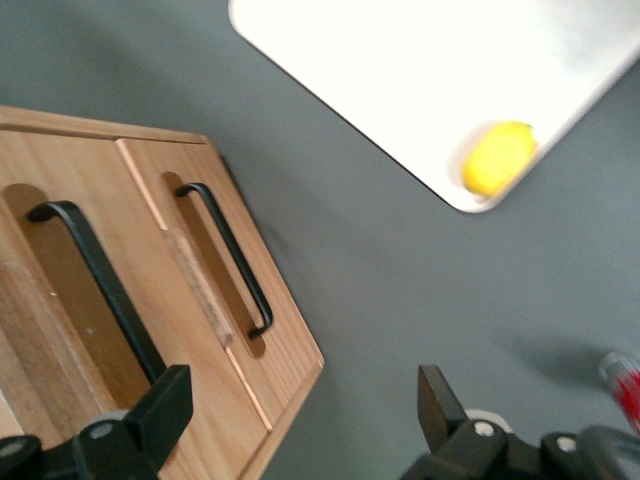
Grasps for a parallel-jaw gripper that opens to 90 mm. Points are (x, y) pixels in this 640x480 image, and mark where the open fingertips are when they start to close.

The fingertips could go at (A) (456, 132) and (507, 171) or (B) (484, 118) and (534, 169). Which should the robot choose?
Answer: B

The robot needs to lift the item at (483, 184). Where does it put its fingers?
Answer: [[469, 138], [523, 178]]

